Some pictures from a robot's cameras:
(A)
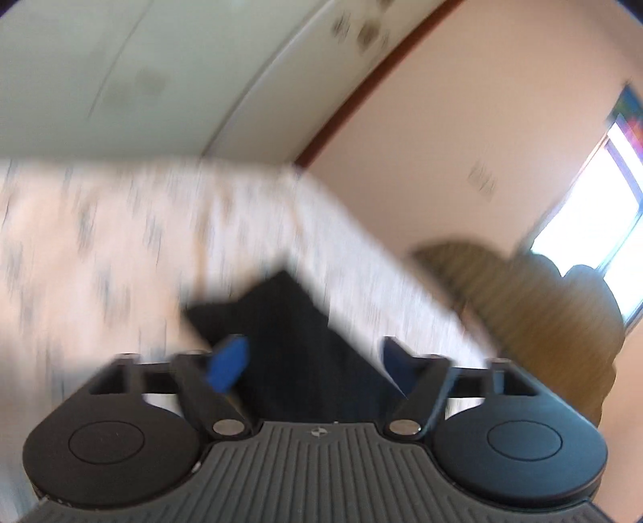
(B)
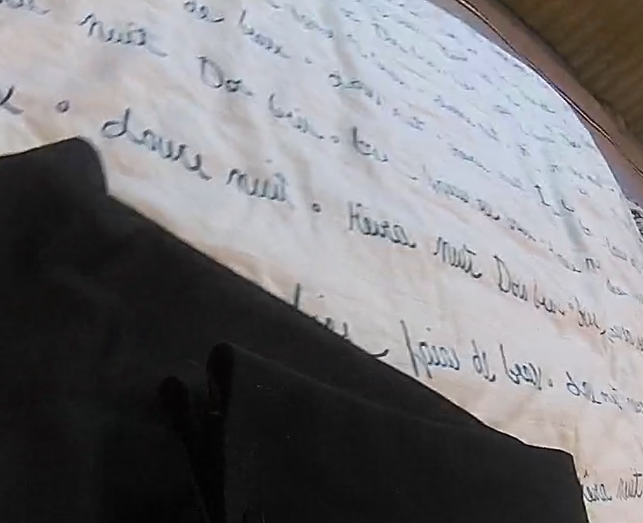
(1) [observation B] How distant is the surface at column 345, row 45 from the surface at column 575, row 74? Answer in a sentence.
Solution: The estimated distance from the surface at column 345, row 45 to the surface at column 575, row 74 is 1.65 metres.
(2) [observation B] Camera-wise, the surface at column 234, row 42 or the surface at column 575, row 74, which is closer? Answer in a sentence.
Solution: Depth-wise, of the surface at column 234, row 42 and the surface at column 575, row 74, the nearer is the surface at column 234, row 42.
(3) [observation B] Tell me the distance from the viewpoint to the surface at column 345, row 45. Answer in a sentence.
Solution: In camera coordinates, the surface at column 345, row 45 has a depth of 0.45 metres.
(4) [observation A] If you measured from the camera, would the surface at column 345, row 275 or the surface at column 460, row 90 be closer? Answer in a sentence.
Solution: When the surface at column 345, row 275 and the surface at column 460, row 90 are compared by distance to the camera, the closer is the surface at column 345, row 275.
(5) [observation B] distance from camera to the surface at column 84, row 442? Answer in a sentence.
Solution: From the lens, the surface at column 84, row 442 is about 0.15 metres away.
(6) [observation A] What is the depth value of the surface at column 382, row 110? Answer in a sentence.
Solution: From where the picture was taken, the surface at column 382, row 110 is about 1.41 metres away.
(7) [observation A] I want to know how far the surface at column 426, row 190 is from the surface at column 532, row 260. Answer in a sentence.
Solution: In the real scene, the surface at column 426, row 190 and the surface at column 532, row 260 are separated by 0.70 metres, point to point.
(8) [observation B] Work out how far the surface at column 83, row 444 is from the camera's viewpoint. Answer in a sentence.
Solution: The range from the camera to the surface at column 83, row 444 is 0.15 metres.
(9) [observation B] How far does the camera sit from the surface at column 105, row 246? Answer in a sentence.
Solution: In camera coordinates, the surface at column 105, row 246 has a depth of 0.19 metres.
